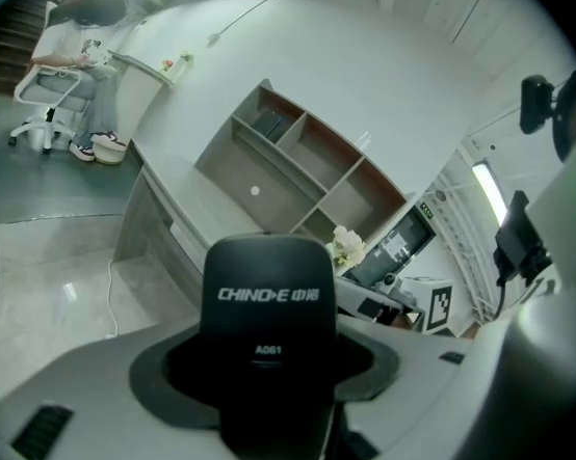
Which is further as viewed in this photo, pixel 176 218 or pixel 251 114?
pixel 251 114

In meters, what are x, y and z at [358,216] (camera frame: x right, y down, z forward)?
(0.338, -0.066, 0.734)

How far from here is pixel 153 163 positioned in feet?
1.42

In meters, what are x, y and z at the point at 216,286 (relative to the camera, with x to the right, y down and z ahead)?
(-0.038, 0.031, 0.077)

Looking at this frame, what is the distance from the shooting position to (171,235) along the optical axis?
2.540 feet

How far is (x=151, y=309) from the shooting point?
2.068 ft

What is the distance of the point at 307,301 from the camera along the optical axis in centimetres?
7.4

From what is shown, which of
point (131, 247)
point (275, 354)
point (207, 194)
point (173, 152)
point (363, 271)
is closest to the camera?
point (275, 354)

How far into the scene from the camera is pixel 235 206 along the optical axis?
0.75 metres

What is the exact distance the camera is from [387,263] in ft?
10.87

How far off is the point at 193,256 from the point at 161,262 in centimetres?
21.7

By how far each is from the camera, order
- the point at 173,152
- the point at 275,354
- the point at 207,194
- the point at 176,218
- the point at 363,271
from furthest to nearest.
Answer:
the point at 363,271
the point at 173,152
the point at 207,194
the point at 176,218
the point at 275,354

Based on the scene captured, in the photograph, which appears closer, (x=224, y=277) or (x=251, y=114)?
(x=224, y=277)

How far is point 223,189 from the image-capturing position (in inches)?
33.28

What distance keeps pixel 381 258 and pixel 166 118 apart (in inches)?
166.49

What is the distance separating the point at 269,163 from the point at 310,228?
0.40 m

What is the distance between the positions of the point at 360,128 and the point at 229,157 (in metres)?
0.72

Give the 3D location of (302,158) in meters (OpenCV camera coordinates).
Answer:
(0.075, -0.364, 0.763)

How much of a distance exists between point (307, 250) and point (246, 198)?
0.81 meters

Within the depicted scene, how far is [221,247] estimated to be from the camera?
8.3 cm

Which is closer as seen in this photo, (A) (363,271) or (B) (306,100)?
(B) (306,100)

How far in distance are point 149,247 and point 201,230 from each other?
0.83 m

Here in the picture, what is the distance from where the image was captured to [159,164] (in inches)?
18.20
